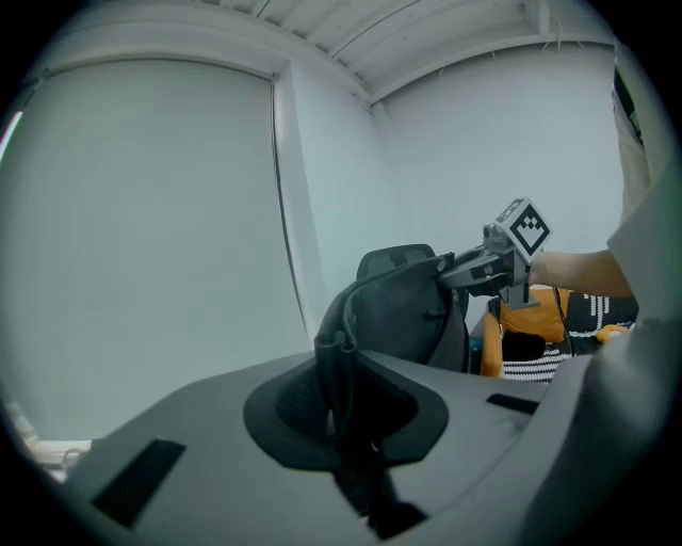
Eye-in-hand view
Depth of the surface at (244, 239) from the viewer? It's about 27.7 in away.
How much distance separates the camera from the surface at (282, 294)? Depth: 32.1 in.
Roughly how far is the surface at (416, 155) from the surface at (244, 239) in the actual scene? That's roughly 69.5 in.
What's farther from the viewpoint: the surface at (217, 224) or the surface at (276, 272)? It's the surface at (276, 272).
How far from the camera would you say the surface at (292, 324) is? Somewhere near 32.6 in.
